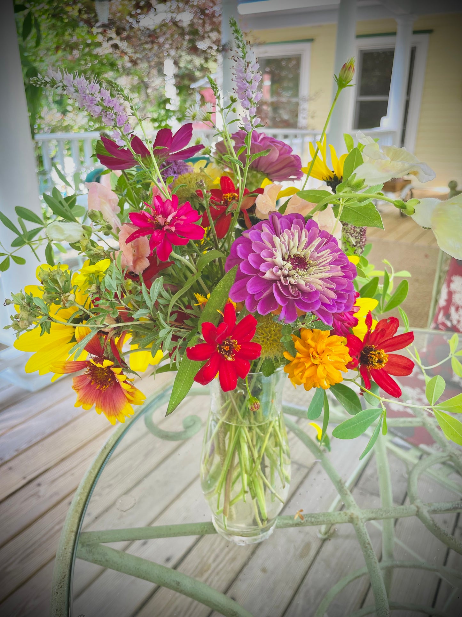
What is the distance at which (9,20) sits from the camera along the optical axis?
4.92 ft

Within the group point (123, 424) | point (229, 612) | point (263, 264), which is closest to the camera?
point (263, 264)

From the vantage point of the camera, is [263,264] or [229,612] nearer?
[263,264]

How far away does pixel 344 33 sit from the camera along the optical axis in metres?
2.09

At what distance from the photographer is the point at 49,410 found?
5.66 ft

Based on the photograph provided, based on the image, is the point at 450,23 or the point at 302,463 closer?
the point at 302,463

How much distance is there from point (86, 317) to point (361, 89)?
738 cm

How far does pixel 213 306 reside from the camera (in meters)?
0.40

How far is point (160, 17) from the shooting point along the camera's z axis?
3.66 metres

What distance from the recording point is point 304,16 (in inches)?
217

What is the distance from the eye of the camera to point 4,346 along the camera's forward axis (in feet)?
7.02

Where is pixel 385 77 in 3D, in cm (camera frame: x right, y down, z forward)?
(230, -343, 635)

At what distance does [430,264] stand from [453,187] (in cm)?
269

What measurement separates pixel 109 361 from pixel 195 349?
0.09m

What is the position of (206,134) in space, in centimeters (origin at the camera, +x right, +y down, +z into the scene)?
(-27, -188, 461)

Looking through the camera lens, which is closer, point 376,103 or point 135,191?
point 135,191

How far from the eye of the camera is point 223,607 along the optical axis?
1.80 ft

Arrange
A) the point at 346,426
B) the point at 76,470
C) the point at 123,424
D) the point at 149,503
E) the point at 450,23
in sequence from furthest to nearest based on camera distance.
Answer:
the point at 450,23 > the point at 76,470 > the point at 123,424 > the point at 149,503 > the point at 346,426

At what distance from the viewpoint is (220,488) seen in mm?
572

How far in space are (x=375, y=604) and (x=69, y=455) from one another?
3.86 ft

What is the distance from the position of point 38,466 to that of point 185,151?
1335 millimetres

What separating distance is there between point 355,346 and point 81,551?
1.61 feet

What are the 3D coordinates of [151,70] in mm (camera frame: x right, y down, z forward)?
(-752, -2232, 4012)
